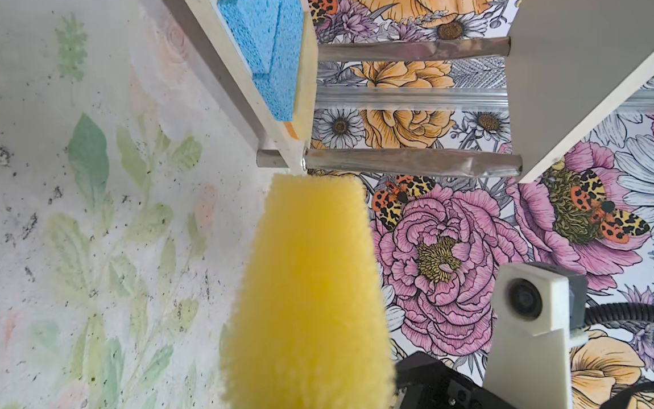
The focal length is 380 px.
Input: distance from camera to pixel <525, 127>? Roughly is fine.
Output: 456 mm
Input: Please tell me the depth of pixel <261, 16> as seen from the camera. Roughly is fine.
Output: 266 mm
Input: How far into the scene is pixel <293, 48>, counting from the camera? Roughly is fine.
Output: 354 mm
Input: Say the depth of pixel <303, 123>. Roughly is fine.
Output: 404 mm
Input: Is pixel <224, 322> set back farther from the camera than pixel <65, 21>?
Output: Yes
Input: How far is pixel <261, 16> to pixel <224, 322>? Roughly is fine.
Output: 320 mm
